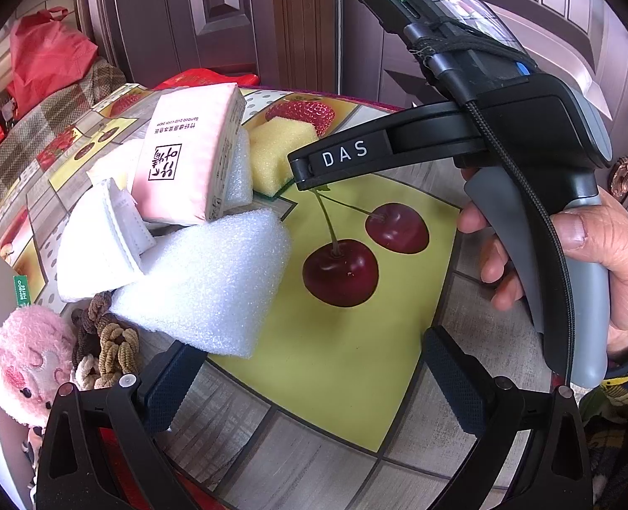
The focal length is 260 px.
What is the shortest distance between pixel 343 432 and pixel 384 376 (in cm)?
3.0

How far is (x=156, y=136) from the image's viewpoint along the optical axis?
0.331 feet

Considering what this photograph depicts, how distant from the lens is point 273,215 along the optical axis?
0.110 meters

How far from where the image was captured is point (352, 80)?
0.443 meters

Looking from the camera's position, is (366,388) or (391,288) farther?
(391,288)

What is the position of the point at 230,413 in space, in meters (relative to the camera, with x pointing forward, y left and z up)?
(0.090, 0.035, -0.067)

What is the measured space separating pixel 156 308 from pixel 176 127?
8.4cm

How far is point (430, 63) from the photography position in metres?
0.065

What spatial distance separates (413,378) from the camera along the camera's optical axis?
9.7 centimetres

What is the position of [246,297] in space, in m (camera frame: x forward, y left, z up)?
(0.094, 0.025, -0.016)

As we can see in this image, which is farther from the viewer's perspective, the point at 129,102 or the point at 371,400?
the point at 129,102

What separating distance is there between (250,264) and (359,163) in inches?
2.27

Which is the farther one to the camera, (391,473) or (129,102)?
(129,102)

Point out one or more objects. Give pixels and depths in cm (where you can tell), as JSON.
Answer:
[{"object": "pink plush toy", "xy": [26, 361]}, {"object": "white foam wedge", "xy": [210, 281], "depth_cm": 9.0}]

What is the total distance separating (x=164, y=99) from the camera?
101 mm

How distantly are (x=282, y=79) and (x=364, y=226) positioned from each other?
0.414 m

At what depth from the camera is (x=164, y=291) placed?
0.089 metres

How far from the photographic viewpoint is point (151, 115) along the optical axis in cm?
26.6
